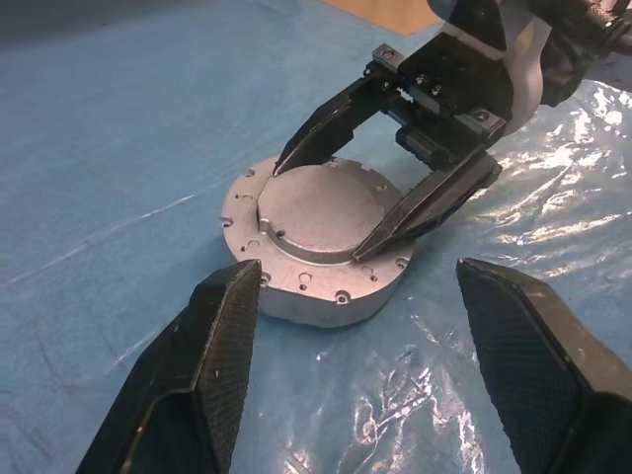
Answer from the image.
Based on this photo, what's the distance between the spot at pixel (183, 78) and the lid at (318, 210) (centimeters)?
Roughly 22.2 cm
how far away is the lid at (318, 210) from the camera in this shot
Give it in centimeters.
Roughly 18.4 cm
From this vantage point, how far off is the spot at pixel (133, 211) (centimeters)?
Roughly 22.5 cm
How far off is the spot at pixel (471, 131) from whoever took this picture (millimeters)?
Roughly 170 mm
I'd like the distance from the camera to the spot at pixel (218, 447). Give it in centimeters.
Roughly 6.8 cm
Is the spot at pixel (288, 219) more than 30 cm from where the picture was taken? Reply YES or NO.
NO
